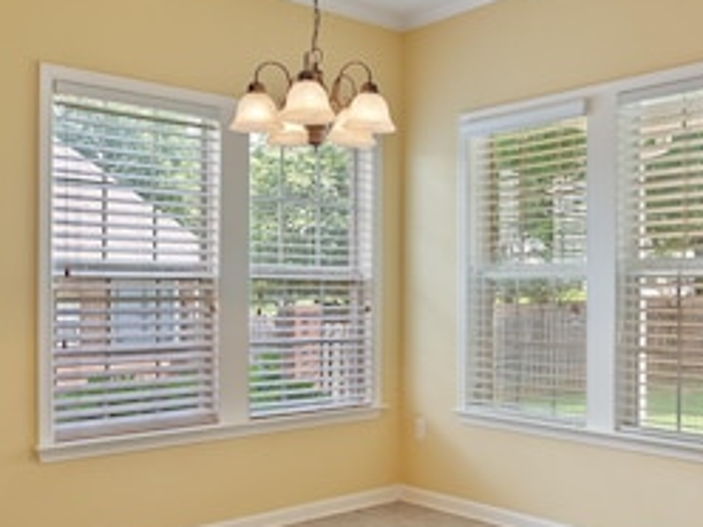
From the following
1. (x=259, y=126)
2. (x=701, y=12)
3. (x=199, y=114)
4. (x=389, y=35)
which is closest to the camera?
(x=259, y=126)

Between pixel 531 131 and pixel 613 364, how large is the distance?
130 centimetres

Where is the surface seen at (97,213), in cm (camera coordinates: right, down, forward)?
(-113, -22, 403)

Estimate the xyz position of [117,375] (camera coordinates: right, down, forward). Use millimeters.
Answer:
(-1060, 525, 4071)

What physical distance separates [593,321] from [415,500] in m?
1.70

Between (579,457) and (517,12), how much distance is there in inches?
92.2

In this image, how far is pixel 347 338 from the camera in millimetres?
4923

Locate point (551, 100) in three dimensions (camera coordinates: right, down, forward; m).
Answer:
(1.02, -0.82, 4.20)

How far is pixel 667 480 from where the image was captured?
3647mm

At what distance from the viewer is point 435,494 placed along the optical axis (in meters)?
4.89

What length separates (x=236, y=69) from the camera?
448cm

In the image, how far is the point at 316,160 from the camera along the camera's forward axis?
189 inches

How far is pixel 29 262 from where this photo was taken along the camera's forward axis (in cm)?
384

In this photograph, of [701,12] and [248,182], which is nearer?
[701,12]

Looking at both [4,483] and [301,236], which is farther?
[301,236]

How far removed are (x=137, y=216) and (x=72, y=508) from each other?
1355mm

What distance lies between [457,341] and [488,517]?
0.98 m

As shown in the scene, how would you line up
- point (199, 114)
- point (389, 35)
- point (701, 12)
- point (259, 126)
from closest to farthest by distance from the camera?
point (259, 126) → point (701, 12) → point (199, 114) → point (389, 35)

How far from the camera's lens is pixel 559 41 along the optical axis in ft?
13.9

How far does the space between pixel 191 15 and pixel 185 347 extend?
1.64m

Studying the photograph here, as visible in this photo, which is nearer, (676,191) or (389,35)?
(676,191)

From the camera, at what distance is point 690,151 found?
3.62 metres

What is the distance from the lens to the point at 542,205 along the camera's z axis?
4305mm
